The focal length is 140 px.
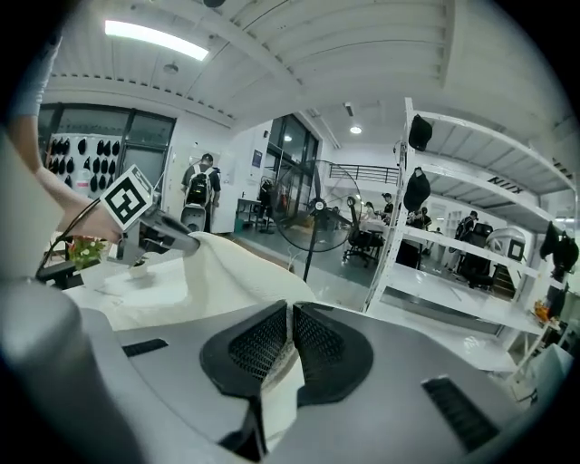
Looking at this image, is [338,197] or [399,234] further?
[338,197]

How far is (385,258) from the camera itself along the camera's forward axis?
1252mm

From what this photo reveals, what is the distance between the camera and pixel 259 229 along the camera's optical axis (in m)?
3.625

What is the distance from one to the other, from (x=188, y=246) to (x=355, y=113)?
20.410 ft

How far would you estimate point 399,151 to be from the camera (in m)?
1.095

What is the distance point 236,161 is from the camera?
291.8 cm

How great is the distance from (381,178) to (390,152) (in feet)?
4.205

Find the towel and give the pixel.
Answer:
(227,263)

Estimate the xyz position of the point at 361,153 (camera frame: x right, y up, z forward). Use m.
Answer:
(3.277, 3.841, 5.473)

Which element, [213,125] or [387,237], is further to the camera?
[213,125]

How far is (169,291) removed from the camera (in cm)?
27.1

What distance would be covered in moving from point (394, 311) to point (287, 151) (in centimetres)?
533.2

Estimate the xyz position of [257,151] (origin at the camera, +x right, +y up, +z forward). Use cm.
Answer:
(-90.2, 225.0, 330.2)

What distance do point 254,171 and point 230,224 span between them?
5.262 ft

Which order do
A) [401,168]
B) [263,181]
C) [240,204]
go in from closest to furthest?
1. [401,168]
2. [240,204]
3. [263,181]

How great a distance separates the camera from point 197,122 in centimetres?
197.6

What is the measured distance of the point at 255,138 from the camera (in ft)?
10.210

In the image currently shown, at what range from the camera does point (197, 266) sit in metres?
0.242
